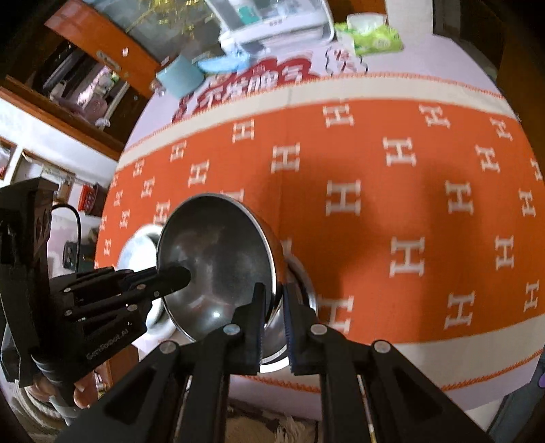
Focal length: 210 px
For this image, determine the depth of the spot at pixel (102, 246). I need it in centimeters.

48.6 centimeters

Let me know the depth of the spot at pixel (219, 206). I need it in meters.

0.147 meters

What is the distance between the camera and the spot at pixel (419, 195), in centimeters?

22.1 centimeters

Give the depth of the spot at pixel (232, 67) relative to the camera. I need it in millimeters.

417 millimeters

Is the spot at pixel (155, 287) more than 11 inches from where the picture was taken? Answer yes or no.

no

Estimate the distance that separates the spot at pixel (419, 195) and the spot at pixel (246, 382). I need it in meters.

0.356 meters

